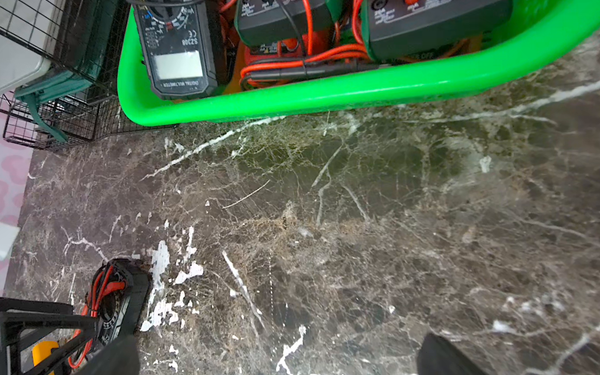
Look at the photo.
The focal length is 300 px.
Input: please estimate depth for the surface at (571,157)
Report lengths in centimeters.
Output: 20.4 cm
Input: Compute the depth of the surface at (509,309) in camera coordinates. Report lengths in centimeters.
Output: 20.4 cm
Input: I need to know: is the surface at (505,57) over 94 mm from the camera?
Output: yes
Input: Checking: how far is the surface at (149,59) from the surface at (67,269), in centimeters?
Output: 40.3 cm
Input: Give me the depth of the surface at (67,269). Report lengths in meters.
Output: 0.456 m
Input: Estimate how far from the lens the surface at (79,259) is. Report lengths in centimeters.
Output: 44.5 cm
